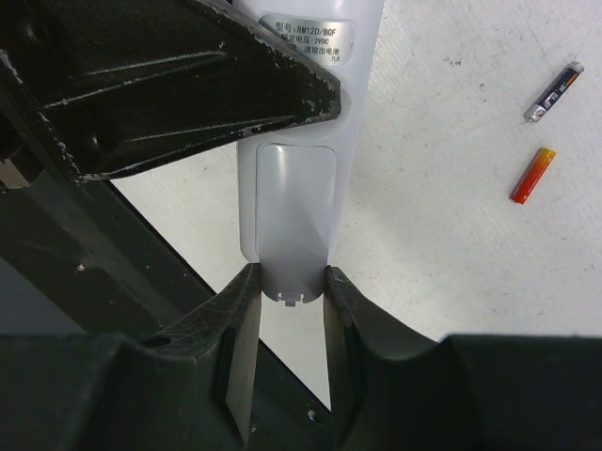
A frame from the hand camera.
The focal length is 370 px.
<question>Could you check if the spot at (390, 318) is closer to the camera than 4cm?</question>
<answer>no</answer>
